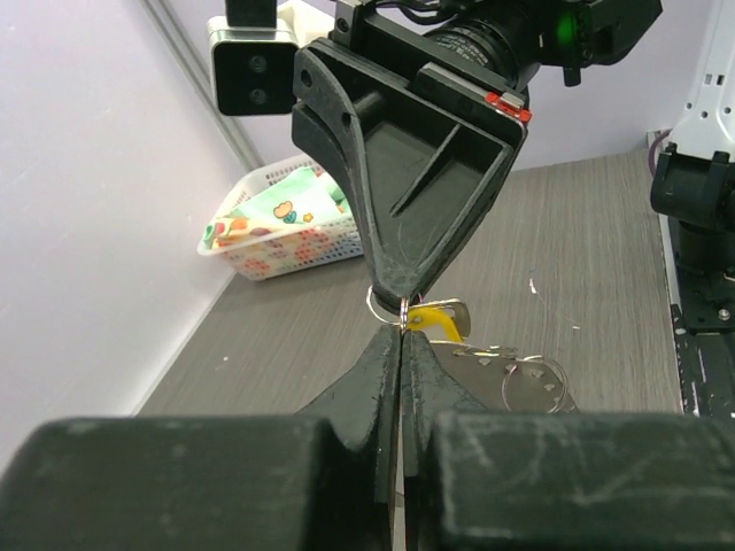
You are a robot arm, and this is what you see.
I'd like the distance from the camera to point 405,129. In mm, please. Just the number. 207
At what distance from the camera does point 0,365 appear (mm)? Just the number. 642
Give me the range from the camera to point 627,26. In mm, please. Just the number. 266
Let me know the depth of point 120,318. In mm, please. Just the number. 781
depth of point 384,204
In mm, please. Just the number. 184
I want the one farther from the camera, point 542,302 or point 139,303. point 139,303
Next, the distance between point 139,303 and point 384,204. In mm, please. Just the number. 727
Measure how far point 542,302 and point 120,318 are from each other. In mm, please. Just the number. 618
